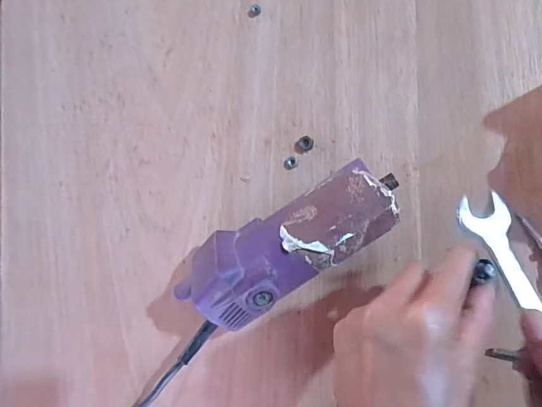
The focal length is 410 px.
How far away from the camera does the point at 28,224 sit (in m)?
0.469

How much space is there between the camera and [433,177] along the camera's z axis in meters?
0.347

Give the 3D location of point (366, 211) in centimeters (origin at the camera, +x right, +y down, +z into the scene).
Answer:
(7.2, 0.6, 30.2)

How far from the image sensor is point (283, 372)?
1.263 ft

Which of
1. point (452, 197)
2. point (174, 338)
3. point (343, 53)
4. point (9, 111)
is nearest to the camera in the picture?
point (452, 197)

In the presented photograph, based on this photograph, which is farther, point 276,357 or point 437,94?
point 276,357

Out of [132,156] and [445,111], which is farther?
[132,156]

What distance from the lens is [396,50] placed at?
1.178 ft

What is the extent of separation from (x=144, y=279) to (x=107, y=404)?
0.407 feet

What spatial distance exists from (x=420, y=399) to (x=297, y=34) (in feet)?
1.073

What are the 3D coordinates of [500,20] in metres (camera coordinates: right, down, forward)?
(0.200, -0.160, 0.329)

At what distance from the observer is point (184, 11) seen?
42.5 cm

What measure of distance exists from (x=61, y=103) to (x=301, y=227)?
0.293 meters

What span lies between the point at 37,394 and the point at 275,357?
23.7cm

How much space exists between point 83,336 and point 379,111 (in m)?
0.359

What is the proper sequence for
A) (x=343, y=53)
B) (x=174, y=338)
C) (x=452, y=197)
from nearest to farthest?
1. (x=452, y=197)
2. (x=343, y=53)
3. (x=174, y=338)

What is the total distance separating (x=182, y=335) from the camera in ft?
1.366

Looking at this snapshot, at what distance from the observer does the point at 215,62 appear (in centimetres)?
41.4

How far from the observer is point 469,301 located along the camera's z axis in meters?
0.235

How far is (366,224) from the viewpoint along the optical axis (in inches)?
12.03

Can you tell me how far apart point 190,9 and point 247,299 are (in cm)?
28.3

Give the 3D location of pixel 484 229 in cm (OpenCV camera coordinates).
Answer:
(13.4, 1.6, 23.9)

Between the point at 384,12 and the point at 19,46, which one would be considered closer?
the point at 384,12
